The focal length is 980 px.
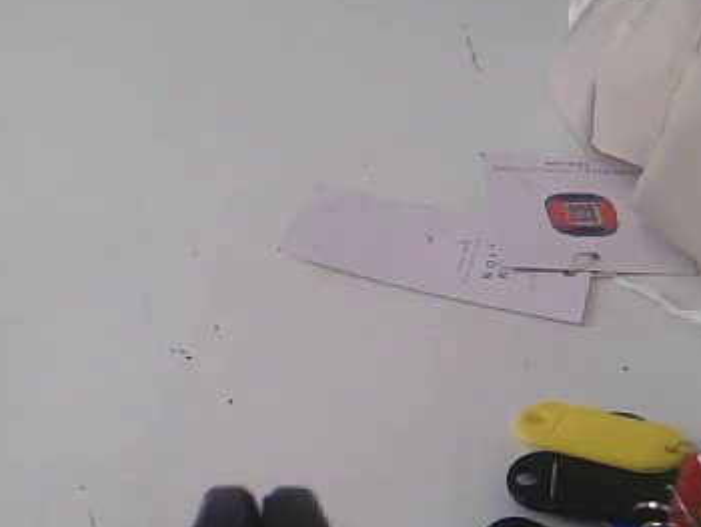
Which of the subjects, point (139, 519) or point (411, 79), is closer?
point (139, 519)

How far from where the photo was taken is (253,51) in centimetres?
48.2

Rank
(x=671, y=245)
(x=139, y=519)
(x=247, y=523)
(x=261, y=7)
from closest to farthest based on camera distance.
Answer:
(x=247, y=523)
(x=139, y=519)
(x=671, y=245)
(x=261, y=7)

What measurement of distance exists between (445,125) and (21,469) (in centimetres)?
23.7

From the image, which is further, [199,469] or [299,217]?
[299,217]

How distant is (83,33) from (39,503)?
28.7 centimetres

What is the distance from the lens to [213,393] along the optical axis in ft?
1.036

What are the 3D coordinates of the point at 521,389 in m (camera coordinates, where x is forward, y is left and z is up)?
(0.323, -0.054, -0.041)

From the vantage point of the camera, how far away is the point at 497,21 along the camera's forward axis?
0.504 m

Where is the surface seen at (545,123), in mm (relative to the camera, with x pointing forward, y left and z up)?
(437, -83, 60)

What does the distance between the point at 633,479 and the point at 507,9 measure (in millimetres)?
298

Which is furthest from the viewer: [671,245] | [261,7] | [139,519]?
[261,7]

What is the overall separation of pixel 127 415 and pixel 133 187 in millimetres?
123

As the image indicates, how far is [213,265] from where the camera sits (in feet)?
1.192

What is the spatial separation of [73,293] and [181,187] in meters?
0.073

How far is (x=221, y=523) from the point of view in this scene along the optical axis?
0.103m

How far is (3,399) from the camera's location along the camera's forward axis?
0.310 m

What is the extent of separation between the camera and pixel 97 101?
0.447 metres

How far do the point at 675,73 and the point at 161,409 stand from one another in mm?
197

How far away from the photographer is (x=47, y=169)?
1.333 ft

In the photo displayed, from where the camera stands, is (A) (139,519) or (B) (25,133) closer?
(A) (139,519)

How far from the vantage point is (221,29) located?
49.8 cm

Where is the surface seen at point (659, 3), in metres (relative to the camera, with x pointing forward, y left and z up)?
(0.329, -0.097, 0.082)
